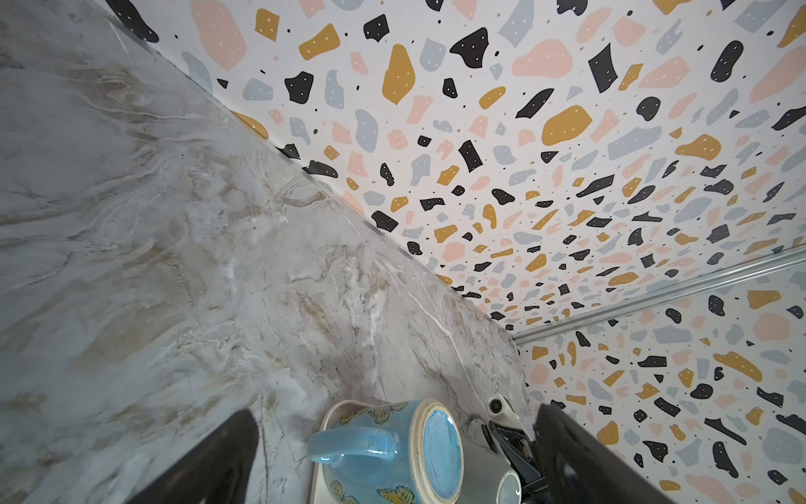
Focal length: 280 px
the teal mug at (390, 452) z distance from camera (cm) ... 23.3
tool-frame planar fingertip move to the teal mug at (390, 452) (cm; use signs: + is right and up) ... [-0.4, -14.5]
